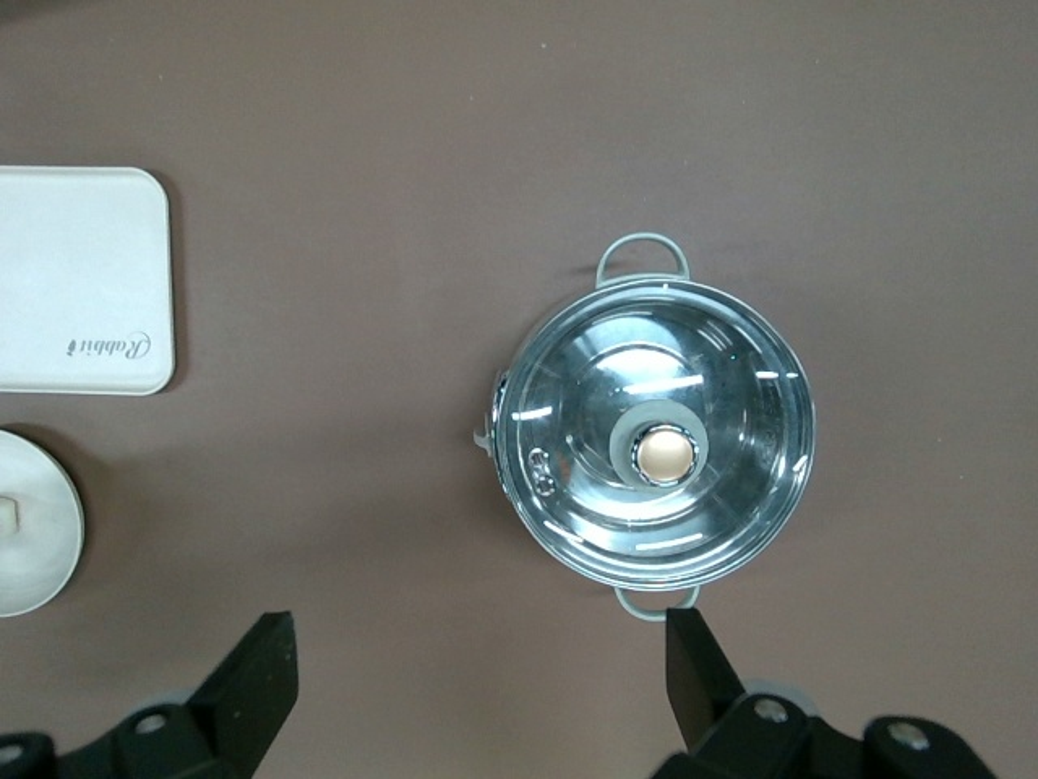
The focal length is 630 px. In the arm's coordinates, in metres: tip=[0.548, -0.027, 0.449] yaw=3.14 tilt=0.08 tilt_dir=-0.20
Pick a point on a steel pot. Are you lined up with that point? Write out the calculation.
Steel pot: at (646, 437)
Where the gripper would land: (539, 418)
Gap right in the image ≈ 0.078 m
Gap up in the image ≈ 0.000 m
Image right, in the arm's axes = (cos(yaw), sin(yaw)) = (cos(3.14), sin(3.14)) = (-1.000, 0.002)
Image up, in the arm's axes = (-sin(yaw), cos(yaw)) = (-0.002, -1.000)
Move = gap right × image right + gap up × image up = 0.078 × (-1.000, 0.002) + 0.000 × (-0.002, -1.000) = (-0.078, 0.000) m
Goal = tip + move = (0.548, -0.027) + (-0.078, 0.000) = (0.470, -0.027) m
Distance to move = √((-0.078)² + 0.000²) = 0.078 m
Lined up (within 0.02 m)? 0.078 ≥ 0.02, so no
